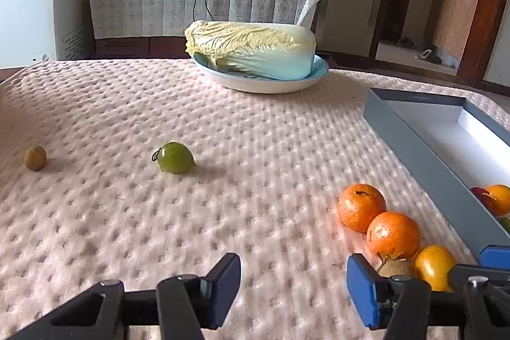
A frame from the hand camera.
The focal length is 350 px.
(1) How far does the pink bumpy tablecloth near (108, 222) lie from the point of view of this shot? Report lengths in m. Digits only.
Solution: 0.237
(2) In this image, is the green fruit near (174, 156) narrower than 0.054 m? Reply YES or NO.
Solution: YES
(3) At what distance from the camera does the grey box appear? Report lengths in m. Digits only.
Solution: 0.315
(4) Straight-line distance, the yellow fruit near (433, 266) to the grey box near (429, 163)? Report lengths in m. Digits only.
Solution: 0.129
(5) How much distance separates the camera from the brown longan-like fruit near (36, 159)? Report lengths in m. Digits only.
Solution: 0.260
